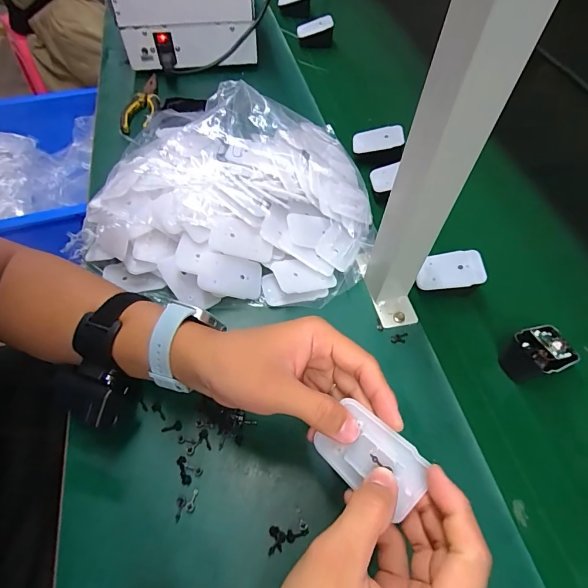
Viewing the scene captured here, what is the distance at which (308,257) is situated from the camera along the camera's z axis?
421mm

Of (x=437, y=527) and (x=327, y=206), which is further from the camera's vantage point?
(x=327, y=206)

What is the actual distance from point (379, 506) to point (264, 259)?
27.6 centimetres

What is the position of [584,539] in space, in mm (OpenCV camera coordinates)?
(230, 194, 304)

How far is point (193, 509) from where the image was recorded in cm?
30.1

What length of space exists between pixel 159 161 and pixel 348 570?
43.1 cm

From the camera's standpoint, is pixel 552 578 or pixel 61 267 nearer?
pixel 552 578

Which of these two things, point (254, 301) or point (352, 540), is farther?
point (254, 301)

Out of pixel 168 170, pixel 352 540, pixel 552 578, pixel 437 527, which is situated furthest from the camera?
pixel 168 170

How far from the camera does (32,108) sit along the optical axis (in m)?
0.811

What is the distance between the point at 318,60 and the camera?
2.500 feet

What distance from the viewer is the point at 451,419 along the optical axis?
0.342 m

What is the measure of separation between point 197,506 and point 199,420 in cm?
6.7

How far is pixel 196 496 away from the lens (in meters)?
0.307

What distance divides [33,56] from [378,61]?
125.7 centimetres

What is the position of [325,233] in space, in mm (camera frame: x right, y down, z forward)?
(37, -70, 444)

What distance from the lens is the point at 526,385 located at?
37.4 cm

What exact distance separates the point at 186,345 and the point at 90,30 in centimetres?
140.6

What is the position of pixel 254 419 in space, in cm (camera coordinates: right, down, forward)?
(-3.5, 11.1, 33.9)

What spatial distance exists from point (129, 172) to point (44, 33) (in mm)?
1270

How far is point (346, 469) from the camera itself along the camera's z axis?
0.240 meters

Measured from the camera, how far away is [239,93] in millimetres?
496

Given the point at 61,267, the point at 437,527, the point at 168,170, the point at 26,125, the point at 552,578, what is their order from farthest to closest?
the point at 26,125 → the point at 168,170 → the point at 61,267 → the point at 552,578 → the point at 437,527
